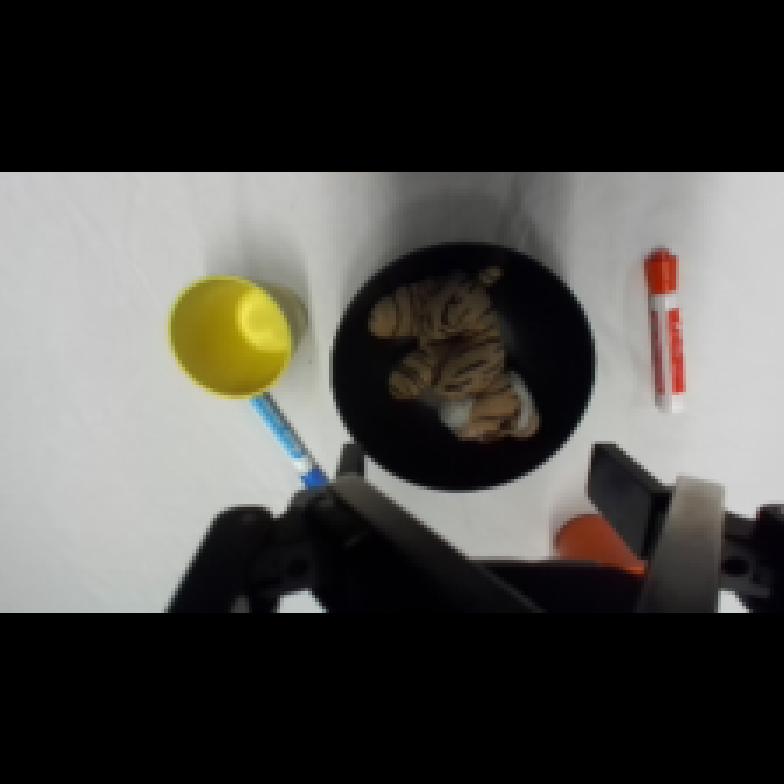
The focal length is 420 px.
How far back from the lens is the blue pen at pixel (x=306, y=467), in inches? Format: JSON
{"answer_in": 14.4}
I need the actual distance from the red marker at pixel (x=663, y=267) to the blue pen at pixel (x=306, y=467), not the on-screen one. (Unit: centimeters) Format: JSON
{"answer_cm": 31.5}
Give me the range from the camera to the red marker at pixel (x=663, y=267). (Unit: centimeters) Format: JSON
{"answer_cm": 30.1}
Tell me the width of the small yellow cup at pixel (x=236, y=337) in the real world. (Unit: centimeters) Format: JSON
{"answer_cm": 9.4}
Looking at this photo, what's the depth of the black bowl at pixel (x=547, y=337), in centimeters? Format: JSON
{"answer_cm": 30.7}
